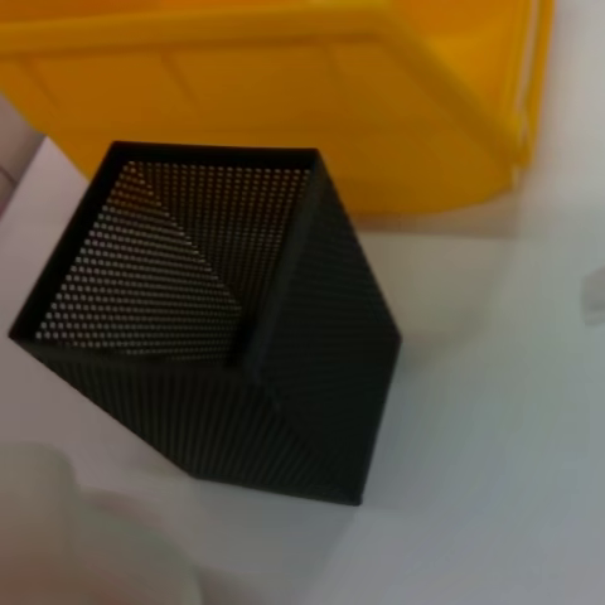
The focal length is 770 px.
- What is the distance between the camera and the pen holder?
- approx. 11.8 inches
- From where this photo was taken, how far away is the bin?
- approx. 11.2 inches
- Do you know how wide the pen holder is?
- approx. 5.1 inches
- Between the bin at column 316, row 102 and the pen holder at column 216, row 342, how far is it?
- approx. 3.9 inches
